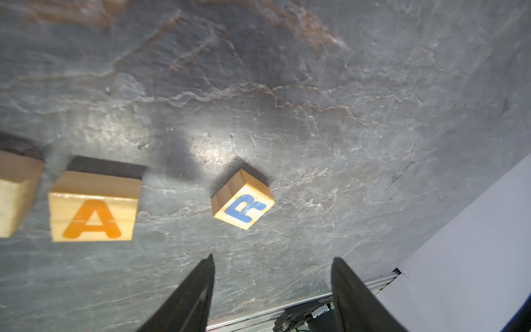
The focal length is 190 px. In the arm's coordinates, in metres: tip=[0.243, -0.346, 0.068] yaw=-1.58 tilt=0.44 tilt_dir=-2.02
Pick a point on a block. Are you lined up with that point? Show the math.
Block: at (244, 199)
Spot straight below the gripper: (245, 213)
Offset right in the image ≈ 0.001 m
Offset up in the image ≈ 0.012 m
Image right, in the arm's axes = (cos(yaw), sin(yaw)) = (cos(-1.58), sin(-1.58)) = (-0.009, -1.000)
Image up, in the arm's axes = (-sin(yaw), cos(yaw)) = (1.000, -0.009)
Move = offset right × image right + offset up × image up = 0.001 × (-0.009, -1.000) + 0.012 × (1.000, -0.009) = (0.012, -0.001) m
Goal = tip + move = (0.243, -0.346) + (0.012, -0.001) = (0.255, -0.347) m
Length of the move = √(0.012² + (-0.001)²) = 0.012 m
Lined up (within 0.02 m)? 0.012 < 0.02, so yes
